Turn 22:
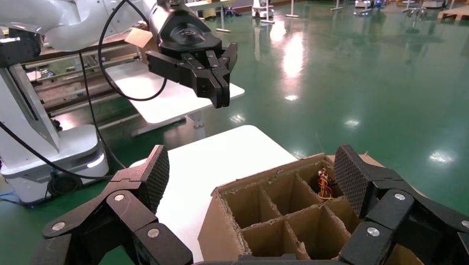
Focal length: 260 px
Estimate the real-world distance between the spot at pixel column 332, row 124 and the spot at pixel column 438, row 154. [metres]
0.80 metres
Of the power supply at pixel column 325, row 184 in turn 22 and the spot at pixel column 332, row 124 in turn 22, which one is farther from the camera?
The spot at pixel column 332, row 124 in turn 22
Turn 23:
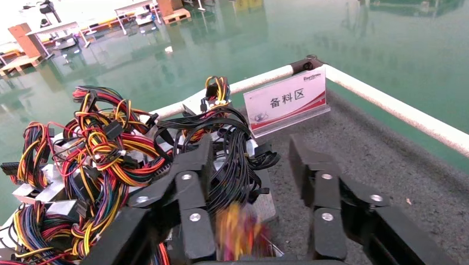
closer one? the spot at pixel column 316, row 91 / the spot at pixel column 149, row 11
The spot at pixel column 316, row 91
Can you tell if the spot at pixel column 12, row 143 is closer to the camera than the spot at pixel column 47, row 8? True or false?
True
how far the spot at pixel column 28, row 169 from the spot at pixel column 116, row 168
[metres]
0.19 metres
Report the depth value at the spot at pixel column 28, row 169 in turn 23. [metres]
0.37 metres
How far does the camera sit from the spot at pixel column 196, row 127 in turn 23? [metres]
0.31 metres
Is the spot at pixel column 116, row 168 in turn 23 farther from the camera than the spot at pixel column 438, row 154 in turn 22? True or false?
False
